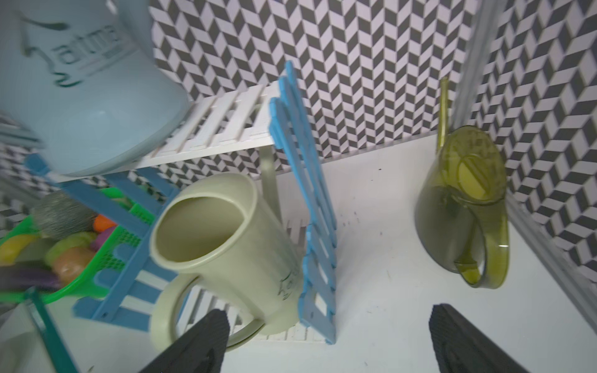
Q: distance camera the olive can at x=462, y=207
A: Roughly 25.9cm from the viewpoint.
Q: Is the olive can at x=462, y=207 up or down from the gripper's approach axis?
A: Move down.
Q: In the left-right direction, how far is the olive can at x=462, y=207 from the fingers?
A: 18.7cm right, approximately.
